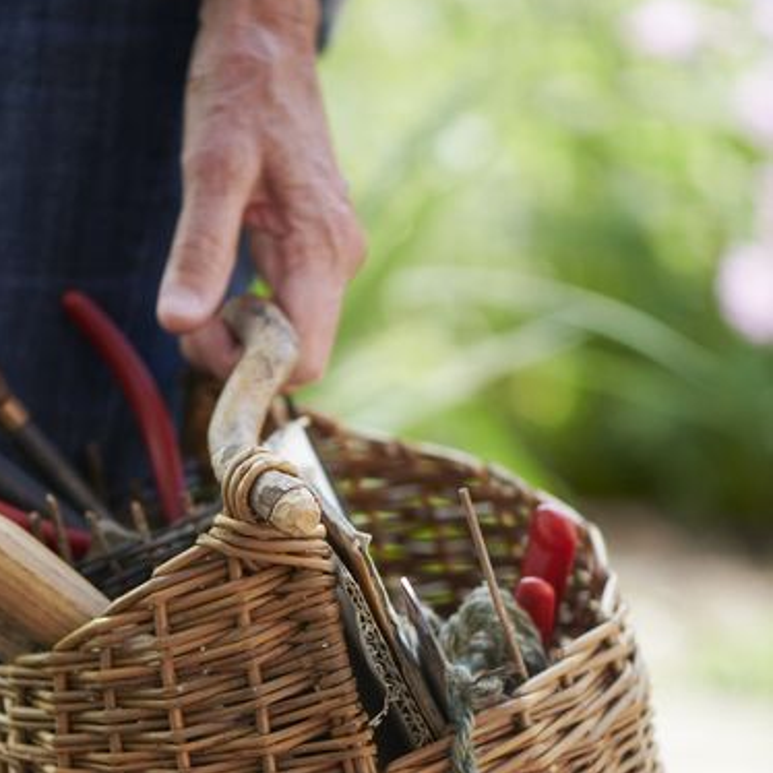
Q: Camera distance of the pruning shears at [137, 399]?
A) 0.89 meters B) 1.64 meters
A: B) 1.64 meters
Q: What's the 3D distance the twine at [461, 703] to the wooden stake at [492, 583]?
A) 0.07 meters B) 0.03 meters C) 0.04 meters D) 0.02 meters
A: A) 0.07 meters
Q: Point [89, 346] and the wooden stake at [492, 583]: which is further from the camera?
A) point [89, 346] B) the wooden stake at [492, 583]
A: A) point [89, 346]
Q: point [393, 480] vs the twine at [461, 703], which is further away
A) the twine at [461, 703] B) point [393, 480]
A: B) point [393, 480]
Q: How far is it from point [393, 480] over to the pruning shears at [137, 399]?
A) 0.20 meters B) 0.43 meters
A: A) 0.20 meters
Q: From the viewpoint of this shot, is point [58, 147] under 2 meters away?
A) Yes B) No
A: A) Yes
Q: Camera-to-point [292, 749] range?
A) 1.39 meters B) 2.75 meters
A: A) 1.39 meters
